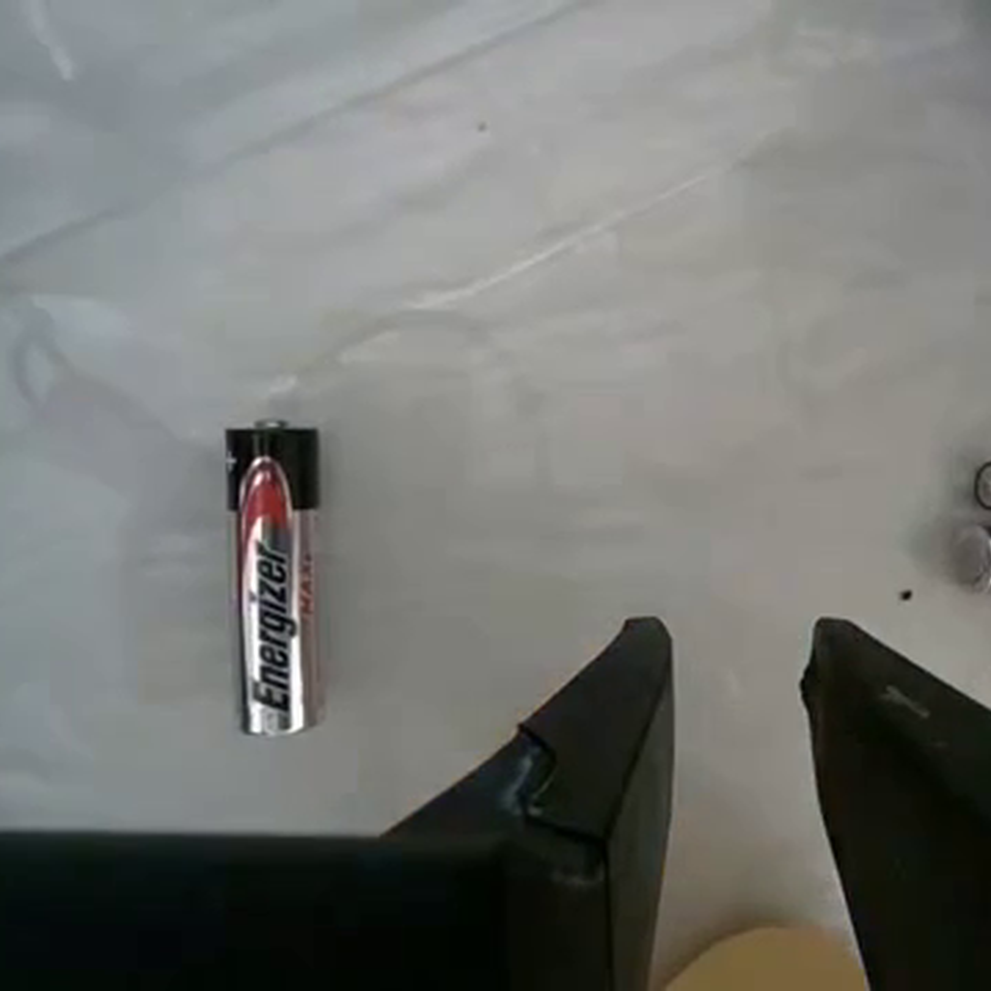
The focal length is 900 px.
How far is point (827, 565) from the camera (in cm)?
18.4
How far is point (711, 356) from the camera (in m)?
0.174
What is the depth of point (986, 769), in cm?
6.7
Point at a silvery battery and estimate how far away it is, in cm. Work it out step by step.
Pixel: (279, 576)
Edges: (270, 425), (274, 736)
Span in the image = sqrt((274 - 270)**2 + (736 - 425)**2) = 311 px
Physical span ~ 5.2 cm
Distance = focal length * physical span / span in the image = 900 * 5.2 / 311 = 15.0 cm
